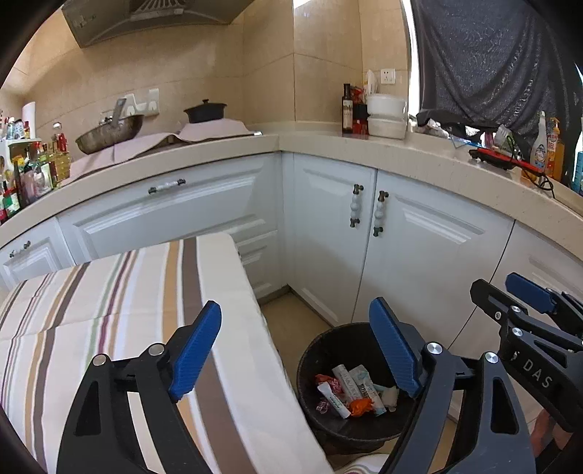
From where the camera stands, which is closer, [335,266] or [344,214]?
[344,214]

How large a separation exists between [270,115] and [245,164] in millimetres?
412

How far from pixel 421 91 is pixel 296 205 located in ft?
2.778

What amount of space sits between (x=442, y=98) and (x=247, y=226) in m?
1.040

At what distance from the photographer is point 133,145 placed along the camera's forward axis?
522 mm

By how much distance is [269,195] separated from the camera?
816 mm

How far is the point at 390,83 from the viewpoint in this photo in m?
0.794

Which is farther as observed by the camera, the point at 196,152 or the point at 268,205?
the point at 268,205

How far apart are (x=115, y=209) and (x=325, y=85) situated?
946 mm

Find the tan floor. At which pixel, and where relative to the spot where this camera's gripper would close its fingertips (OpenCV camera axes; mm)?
[291,328], offset (-13, 339, 825)

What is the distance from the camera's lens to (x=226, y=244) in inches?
16.48

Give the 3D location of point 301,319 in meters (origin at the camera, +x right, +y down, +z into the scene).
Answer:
(0.033, 0.344, 0.993)

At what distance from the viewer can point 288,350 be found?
85.8 centimetres

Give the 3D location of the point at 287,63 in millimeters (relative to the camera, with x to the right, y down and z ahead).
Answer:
(-29, -750, 699)

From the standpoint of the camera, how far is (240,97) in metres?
1.047

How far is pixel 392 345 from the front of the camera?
0.273ft

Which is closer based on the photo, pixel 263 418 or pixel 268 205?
pixel 263 418

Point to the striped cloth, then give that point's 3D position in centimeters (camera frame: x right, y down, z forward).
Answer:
[128,309], at (-24.6, 9.6, 25.2)

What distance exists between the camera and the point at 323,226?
0.721 metres
